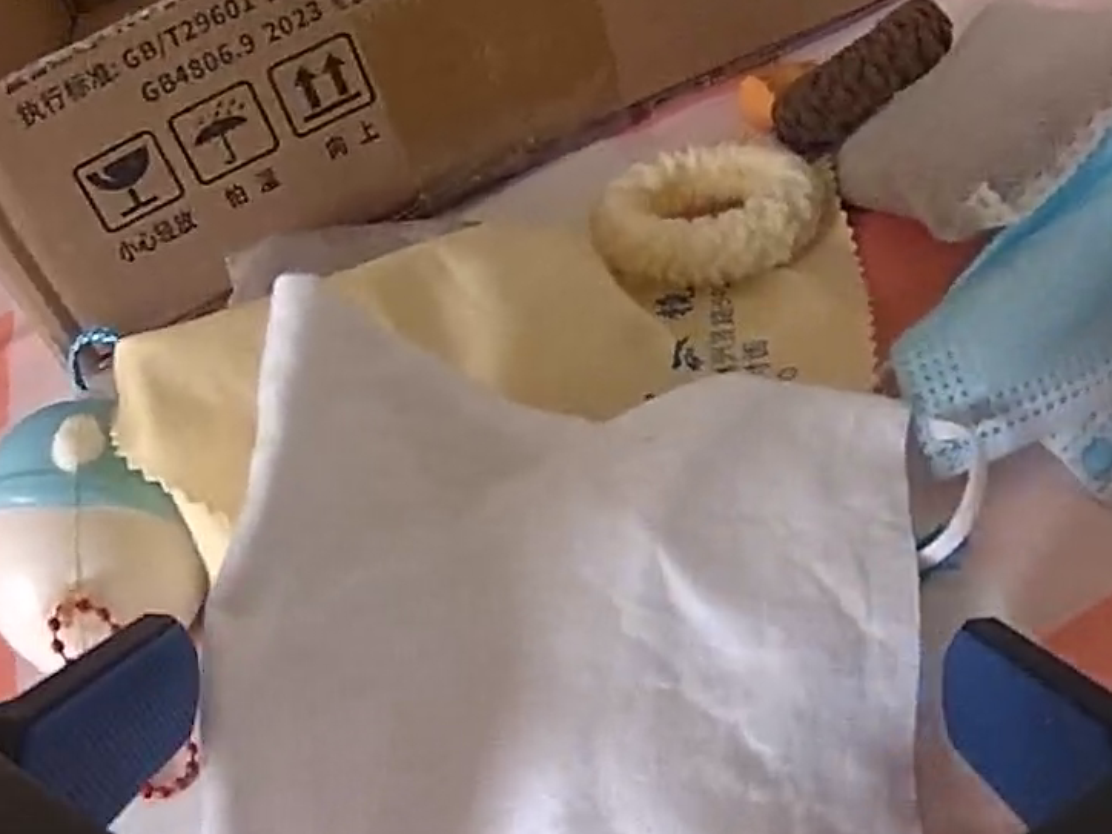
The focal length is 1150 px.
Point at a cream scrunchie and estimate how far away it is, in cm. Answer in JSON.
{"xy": [718, 215], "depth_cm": 22.8}
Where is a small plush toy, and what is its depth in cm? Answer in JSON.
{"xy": [77, 547], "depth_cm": 17.3}
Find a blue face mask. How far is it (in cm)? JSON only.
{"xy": [1066, 340], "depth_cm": 17.8}
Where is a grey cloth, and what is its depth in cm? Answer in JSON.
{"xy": [965, 152], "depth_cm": 19.3}
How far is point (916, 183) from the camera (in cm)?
20.5
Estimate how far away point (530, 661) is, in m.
0.15
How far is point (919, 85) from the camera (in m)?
0.22
